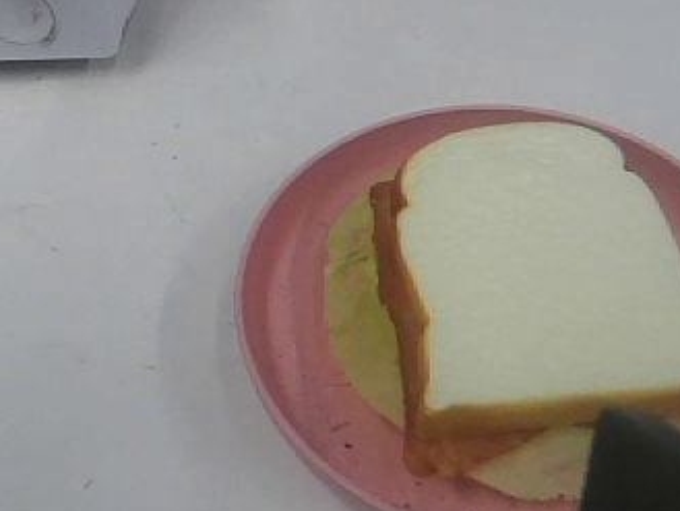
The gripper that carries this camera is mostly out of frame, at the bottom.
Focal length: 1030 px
> Tell me the sideways offset of the round pink plate seen at (294, 305) relative to the end effector. Answer in mm.
For the round pink plate seen at (294, 305): 19 millimetres right.
> Could you work out how far sideways the hand needs to shift to line up with the sandwich seen at (542, 282)? Answer in mm.
106 millimetres right, approximately.
> How far away along the pointing direction is the round pink plate seen at (294, 305) from the gripper fingertips? Answer in mm.
Approx. 287 millimetres.
> Please estimate how far the sandwich seen at (542, 282) lies ahead of the gripper tips along its pointing axis. Answer in mm.
About 238 millimetres along the axis.
